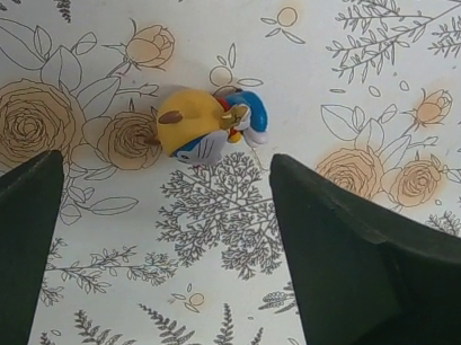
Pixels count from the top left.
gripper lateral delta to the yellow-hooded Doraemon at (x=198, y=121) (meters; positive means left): -0.012
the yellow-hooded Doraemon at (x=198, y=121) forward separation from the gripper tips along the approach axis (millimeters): 16
